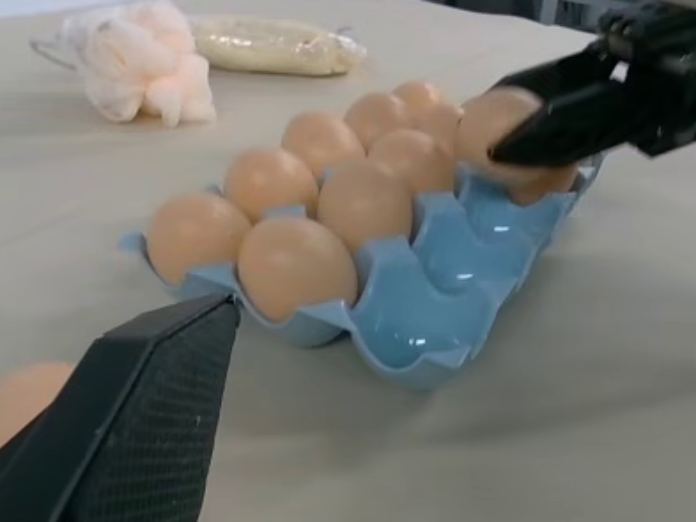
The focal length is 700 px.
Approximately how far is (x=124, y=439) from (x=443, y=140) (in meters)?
0.297

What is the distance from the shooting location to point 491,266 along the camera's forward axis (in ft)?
0.929

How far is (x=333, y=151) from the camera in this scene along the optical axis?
335mm

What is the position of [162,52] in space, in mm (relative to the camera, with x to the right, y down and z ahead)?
(-118, -134, 463)

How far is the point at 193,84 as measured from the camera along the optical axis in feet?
1.589

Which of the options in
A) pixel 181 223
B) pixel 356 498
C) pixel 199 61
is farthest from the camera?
pixel 199 61

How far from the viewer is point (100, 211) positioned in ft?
1.206

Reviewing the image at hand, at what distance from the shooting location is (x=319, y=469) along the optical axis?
21.6cm

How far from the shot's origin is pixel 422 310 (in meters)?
0.253

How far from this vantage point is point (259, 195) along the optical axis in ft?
0.970

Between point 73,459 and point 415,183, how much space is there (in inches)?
9.96

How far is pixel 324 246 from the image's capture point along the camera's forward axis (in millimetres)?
250

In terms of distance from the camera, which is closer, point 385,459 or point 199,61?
point 385,459

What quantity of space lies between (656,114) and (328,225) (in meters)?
0.148

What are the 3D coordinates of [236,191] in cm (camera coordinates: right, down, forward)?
(-4.7, -2.9, 30.1)

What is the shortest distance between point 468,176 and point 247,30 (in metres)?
0.347

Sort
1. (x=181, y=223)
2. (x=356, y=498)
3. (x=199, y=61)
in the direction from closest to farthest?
(x=356, y=498), (x=181, y=223), (x=199, y=61)

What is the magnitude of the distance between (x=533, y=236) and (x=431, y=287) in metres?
0.072

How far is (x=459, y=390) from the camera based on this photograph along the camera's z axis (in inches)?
9.93

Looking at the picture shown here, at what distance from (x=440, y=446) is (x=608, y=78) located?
0.189 metres

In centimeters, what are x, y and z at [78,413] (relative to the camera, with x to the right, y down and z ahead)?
(-2.5, 1.4, 6.8)

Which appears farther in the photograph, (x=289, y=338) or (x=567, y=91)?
(x=567, y=91)

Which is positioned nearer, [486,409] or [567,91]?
[486,409]
